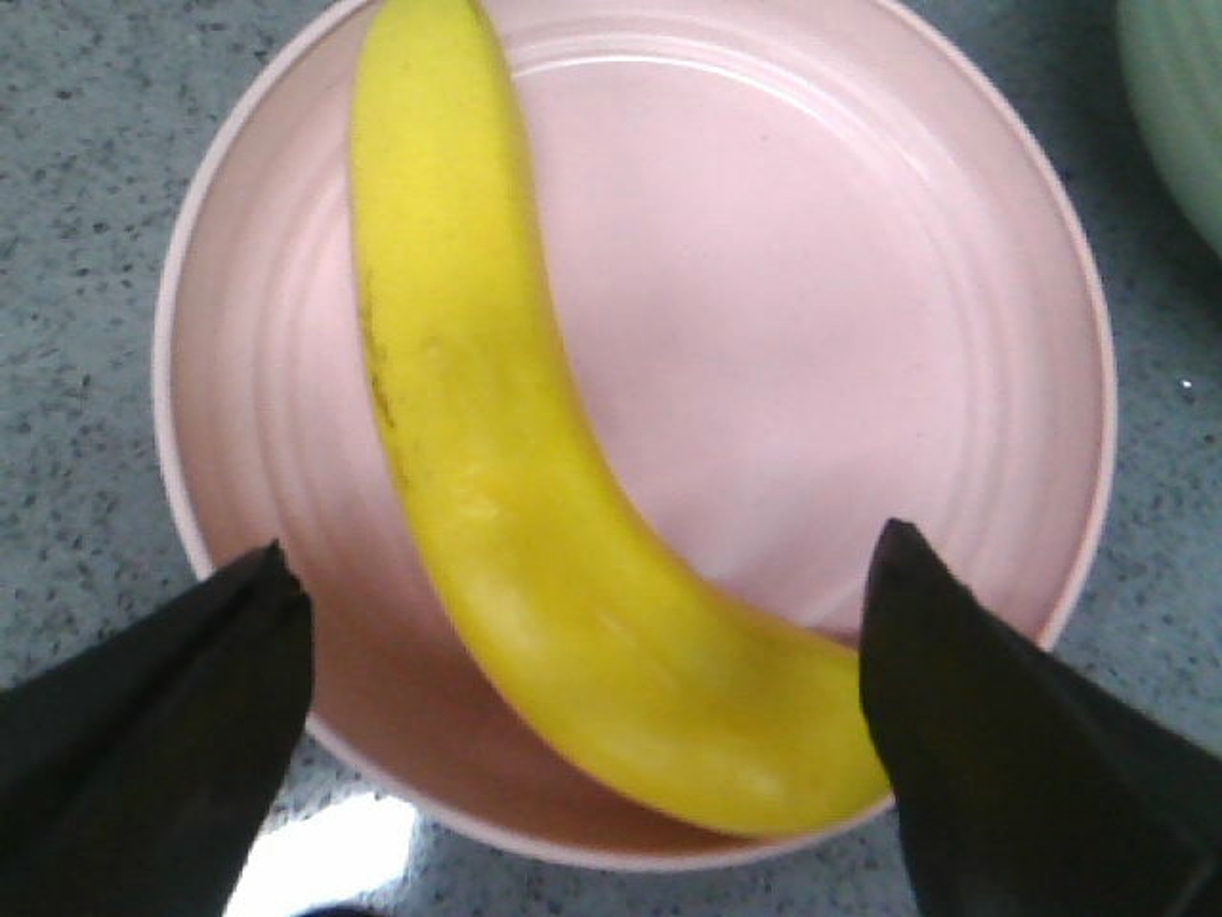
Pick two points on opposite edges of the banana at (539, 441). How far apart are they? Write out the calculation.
Real span ~ 15.7 cm
Opposite edges: (351, 117), (767, 834)
Apparent span = sqrt((767 - 351)**2 + (834 - 117)**2) = 829 px
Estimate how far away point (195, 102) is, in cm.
22.4
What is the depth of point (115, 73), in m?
0.223
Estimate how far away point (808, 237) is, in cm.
22.9
